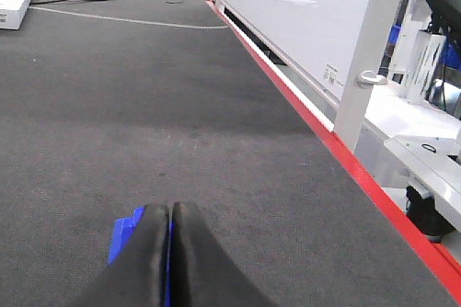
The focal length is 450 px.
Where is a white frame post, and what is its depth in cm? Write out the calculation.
Pixel: (374, 28)
Opposite edges: (361, 27), (388, 35)
Size in pixels = √((388 − 361)² + (35 − 27)²) = 28 px
Actual size ≈ 3.8 cm
Distance = focal length × actual size ÷ size in pixels = 450 × 3.8 ÷ 28 = 61.1 cm
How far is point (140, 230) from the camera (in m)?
0.11
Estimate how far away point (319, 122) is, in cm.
71.5
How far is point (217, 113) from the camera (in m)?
0.70
